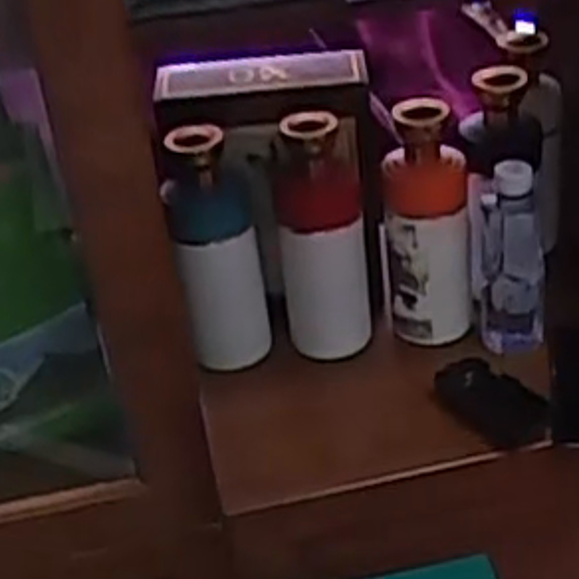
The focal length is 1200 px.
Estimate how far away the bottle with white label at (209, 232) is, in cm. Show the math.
Endpoints: (189, 125), (244, 370)
Real span ~ 22.0 cm
Span in the image = sqrt((244 - 189)**2 + (370 - 125)**2) = 251 px
Depth = focal length * real span / span in the image = 1200 * 22.0 / 251 = 105.2 cm
